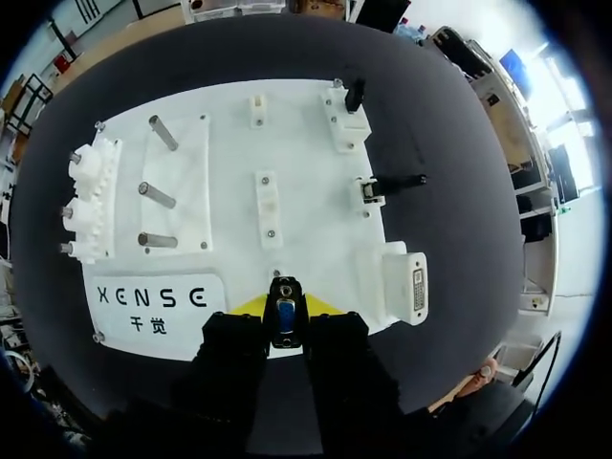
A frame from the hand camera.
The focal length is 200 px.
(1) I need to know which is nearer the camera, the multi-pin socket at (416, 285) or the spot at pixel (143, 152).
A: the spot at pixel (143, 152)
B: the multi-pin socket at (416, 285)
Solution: B: the multi-pin socket at (416, 285)
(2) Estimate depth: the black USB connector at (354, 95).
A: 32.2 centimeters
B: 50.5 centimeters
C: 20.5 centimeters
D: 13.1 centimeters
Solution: D: 13.1 centimeters
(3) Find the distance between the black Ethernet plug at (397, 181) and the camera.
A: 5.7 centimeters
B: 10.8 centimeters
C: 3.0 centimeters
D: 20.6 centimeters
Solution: B: 10.8 centimeters
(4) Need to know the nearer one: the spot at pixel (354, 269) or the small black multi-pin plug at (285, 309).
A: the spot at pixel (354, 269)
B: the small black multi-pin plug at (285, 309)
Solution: B: the small black multi-pin plug at (285, 309)
